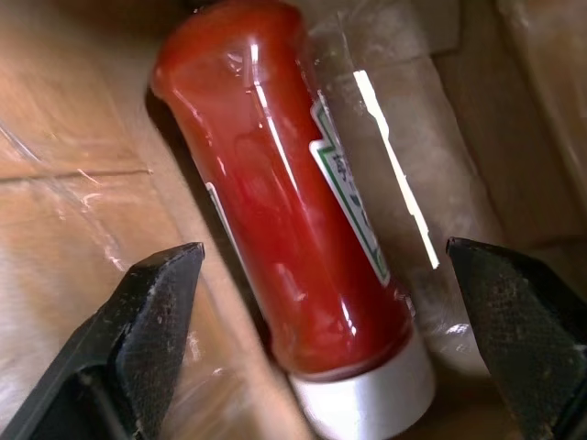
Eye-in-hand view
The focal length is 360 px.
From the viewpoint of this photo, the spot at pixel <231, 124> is 107 millimeters away.
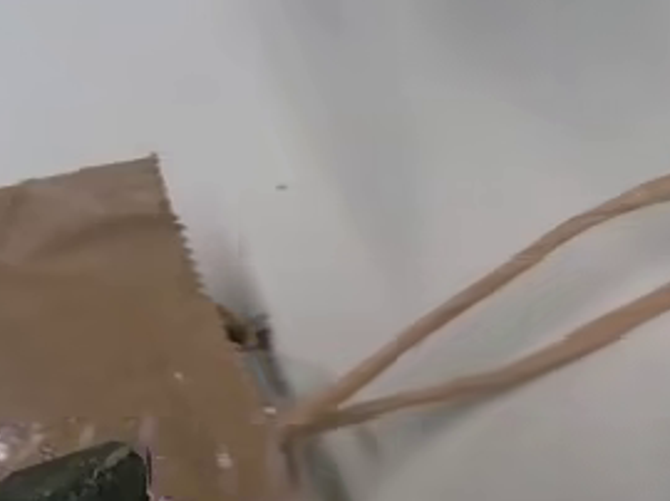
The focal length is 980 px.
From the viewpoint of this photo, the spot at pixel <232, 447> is 140 millimeters away.
